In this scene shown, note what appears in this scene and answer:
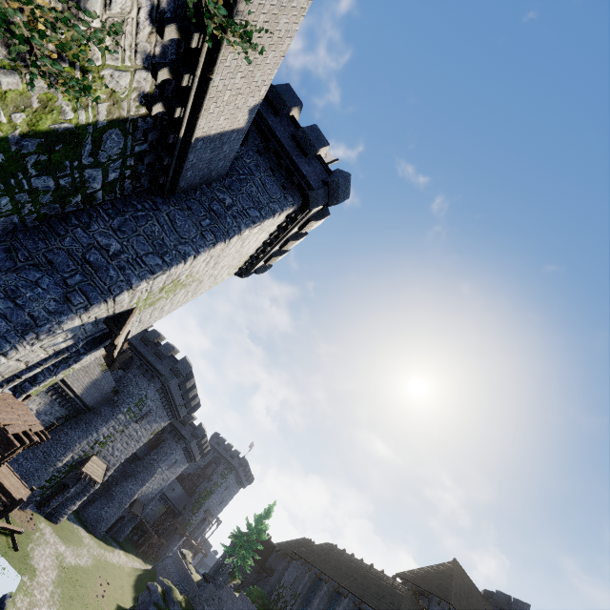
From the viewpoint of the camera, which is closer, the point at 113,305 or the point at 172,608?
the point at 113,305

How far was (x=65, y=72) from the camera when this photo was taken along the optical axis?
5742 mm

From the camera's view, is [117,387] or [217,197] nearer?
[217,197]

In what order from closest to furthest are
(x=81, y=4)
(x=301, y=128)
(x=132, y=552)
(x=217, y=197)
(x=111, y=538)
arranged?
(x=81, y=4), (x=217, y=197), (x=301, y=128), (x=111, y=538), (x=132, y=552)

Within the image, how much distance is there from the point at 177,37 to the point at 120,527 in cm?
5951

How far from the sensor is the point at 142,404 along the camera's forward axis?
3152 centimetres

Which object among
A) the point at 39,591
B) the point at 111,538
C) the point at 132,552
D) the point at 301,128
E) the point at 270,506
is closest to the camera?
the point at 301,128

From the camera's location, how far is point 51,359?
36.0 feet

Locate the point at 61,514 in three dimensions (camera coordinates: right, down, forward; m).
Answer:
(-23.89, 20.52, 29.92)

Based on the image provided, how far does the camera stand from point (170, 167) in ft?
33.8

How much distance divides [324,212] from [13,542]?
30231mm

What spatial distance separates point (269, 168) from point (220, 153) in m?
3.94

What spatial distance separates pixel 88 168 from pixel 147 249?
2.93 metres

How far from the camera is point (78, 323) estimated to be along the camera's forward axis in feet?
32.2

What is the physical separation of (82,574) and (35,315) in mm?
32150

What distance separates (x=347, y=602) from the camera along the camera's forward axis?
26.9 m

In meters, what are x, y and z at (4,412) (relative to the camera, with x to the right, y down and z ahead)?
(-9.34, 3.33, 9.47)

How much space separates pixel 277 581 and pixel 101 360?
35.8m

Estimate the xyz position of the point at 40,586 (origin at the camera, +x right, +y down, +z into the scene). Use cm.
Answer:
(-1733, 1845, 1998)

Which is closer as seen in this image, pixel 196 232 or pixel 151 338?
pixel 196 232

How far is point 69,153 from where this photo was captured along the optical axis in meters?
7.73

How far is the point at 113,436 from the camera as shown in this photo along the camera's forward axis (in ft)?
101

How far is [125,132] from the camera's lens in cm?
827
